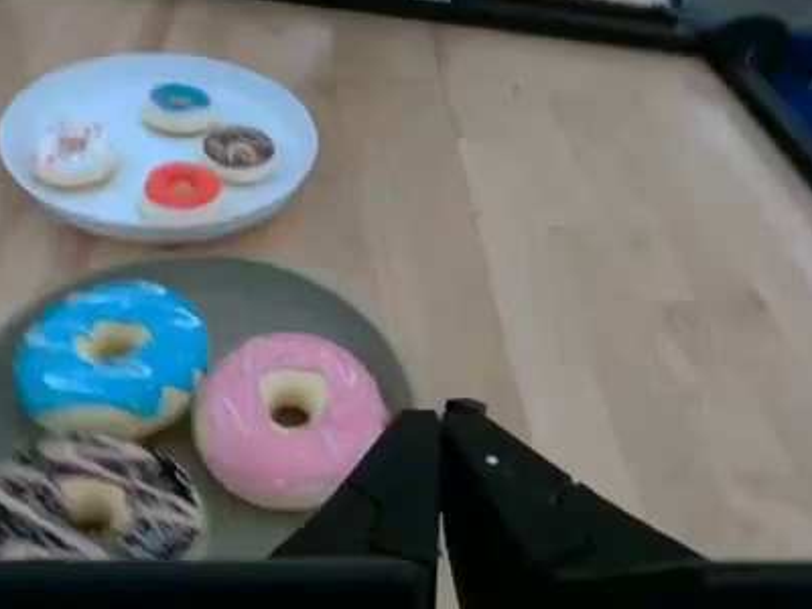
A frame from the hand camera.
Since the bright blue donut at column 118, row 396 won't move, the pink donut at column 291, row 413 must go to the left in the image to meet it.
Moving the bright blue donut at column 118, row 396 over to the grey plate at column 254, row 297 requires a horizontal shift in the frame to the right.
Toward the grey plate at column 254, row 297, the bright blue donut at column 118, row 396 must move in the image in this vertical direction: up.
